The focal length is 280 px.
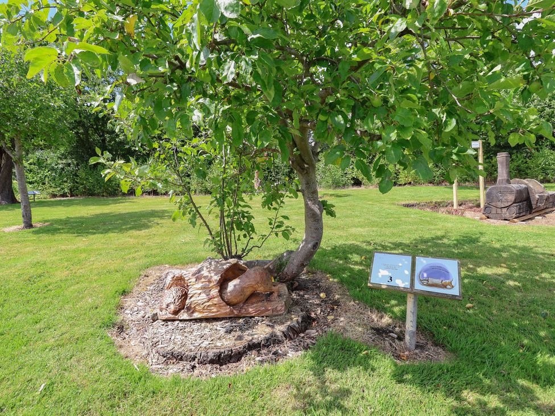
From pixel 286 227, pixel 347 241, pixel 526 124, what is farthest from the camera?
pixel 347 241

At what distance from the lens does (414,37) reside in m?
1.85

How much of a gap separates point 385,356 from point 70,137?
11130 mm

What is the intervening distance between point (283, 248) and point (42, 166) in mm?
23048

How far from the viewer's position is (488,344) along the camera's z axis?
2672mm

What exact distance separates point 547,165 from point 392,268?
19.1 meters

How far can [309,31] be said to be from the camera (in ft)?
7.64

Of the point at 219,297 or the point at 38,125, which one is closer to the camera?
the point at 219,297

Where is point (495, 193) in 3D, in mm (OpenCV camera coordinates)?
(6235, -415, 7980)

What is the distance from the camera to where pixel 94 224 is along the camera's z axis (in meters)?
9.48

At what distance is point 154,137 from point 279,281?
287 cm

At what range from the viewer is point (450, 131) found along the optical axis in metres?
1.88

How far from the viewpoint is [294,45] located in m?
2.38

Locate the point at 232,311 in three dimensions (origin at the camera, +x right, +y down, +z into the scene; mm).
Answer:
(-490, 1133, 3064)

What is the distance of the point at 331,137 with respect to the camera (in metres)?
2.02

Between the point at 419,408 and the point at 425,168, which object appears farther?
the point at 419,408

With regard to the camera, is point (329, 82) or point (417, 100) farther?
point (329, 82)

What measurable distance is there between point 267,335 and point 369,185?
20595 millimetres

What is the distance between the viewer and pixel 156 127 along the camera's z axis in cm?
179

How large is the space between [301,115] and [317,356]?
2159 millimetres

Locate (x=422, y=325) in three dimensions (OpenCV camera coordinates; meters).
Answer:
(1.56, 1.26, 3.01)

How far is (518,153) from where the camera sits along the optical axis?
16422mm

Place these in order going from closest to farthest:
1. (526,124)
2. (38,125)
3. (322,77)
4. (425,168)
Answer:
(425,168), (526,124), (322,77), (38,125)
